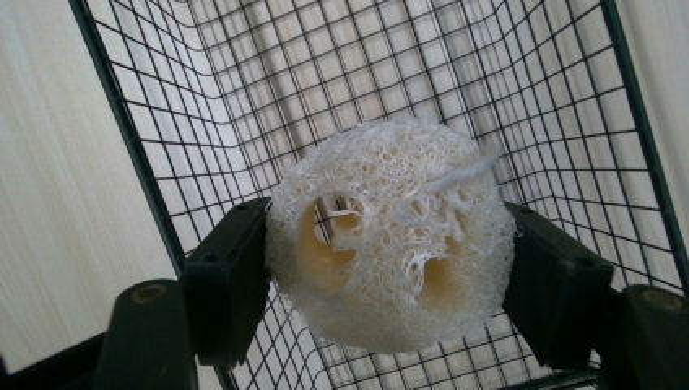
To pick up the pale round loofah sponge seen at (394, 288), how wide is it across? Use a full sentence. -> The real-world width of the pale round loofah sponge seen at (394, 288) is close to 5.4 cm.
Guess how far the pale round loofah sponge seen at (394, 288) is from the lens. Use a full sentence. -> In camera coordinates, the pale round loofah sponge seen at (394, 288) has a depth of 7.3 cm.
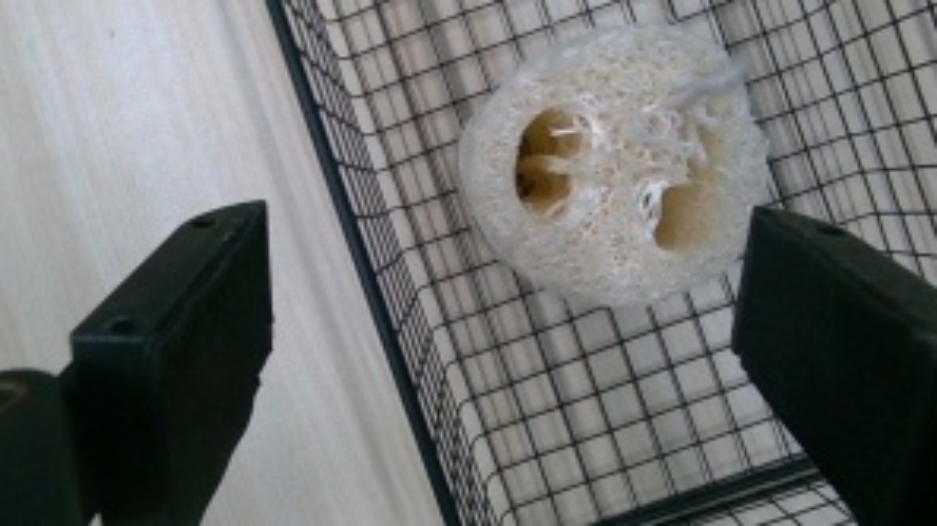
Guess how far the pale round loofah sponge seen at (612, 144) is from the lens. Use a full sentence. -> In camera coordinates, the pale round loofah sponge seen at (612, 144) has a depth of 14.3 cm.
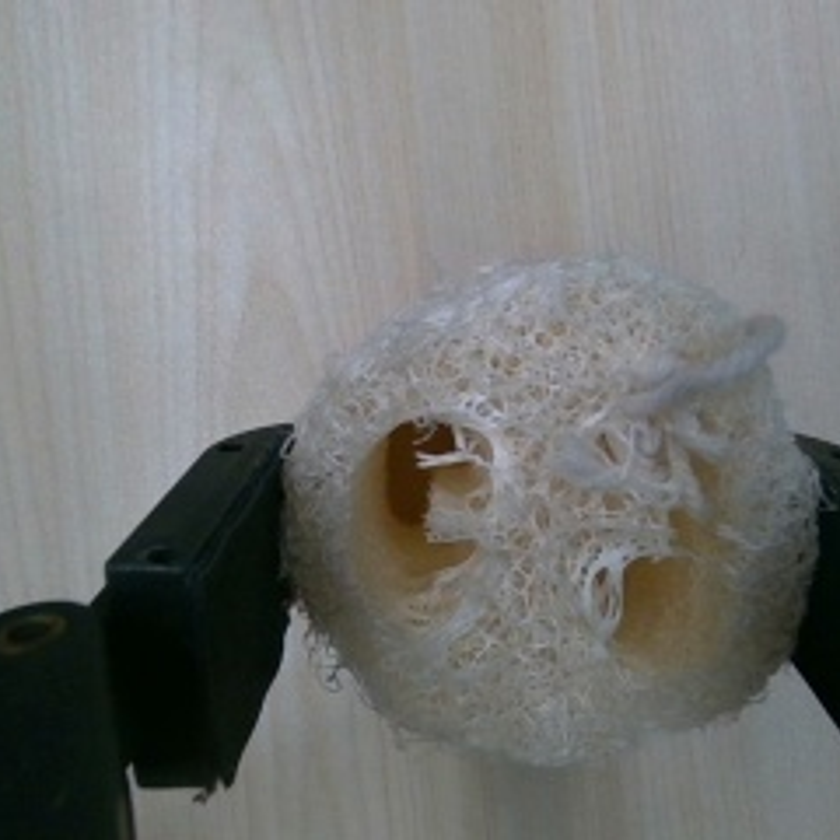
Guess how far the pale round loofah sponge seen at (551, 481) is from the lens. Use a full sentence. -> In camera coordinates, the pale round loofah sponge seen at (551, 481) has a depth of 7.0 cm.
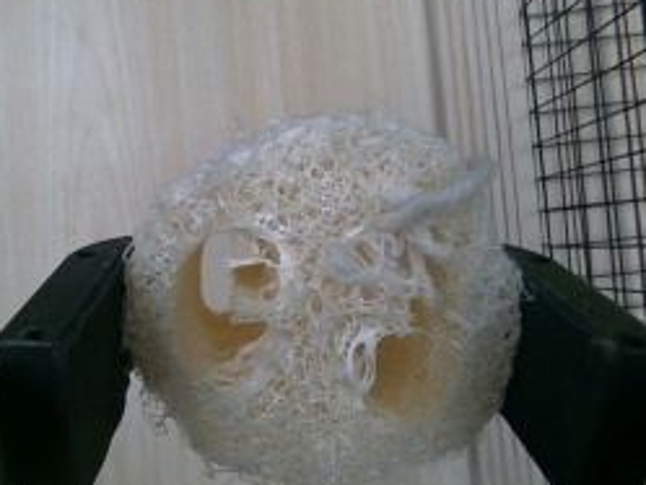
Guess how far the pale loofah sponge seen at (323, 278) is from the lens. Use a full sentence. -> In camera coordinates, the pale loofah sponge seen at (323, 278) has a depth of 7.0 cm.
